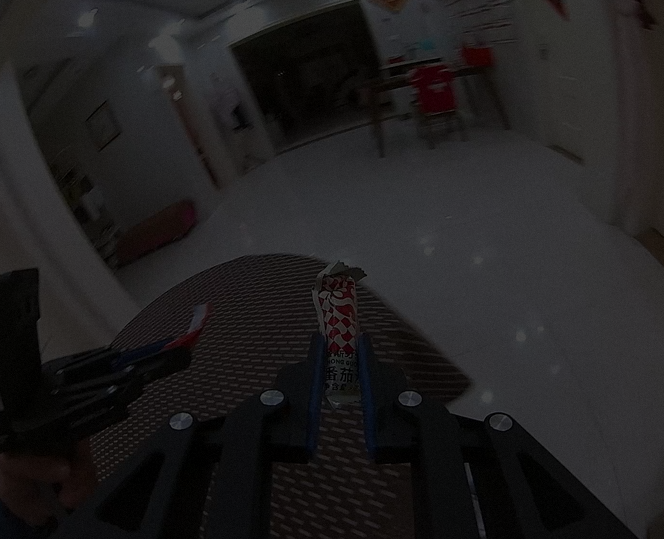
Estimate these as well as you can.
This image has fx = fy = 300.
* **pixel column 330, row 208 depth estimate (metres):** 2.25
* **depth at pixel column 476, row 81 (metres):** 2.67
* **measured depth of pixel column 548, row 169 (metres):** 1.70
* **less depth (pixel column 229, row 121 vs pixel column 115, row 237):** pixel column 115, row 237
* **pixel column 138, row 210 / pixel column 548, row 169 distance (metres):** 4.28
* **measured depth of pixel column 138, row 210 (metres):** 3.08
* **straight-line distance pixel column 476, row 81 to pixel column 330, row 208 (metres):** 2.48
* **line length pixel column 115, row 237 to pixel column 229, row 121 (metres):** 2.29
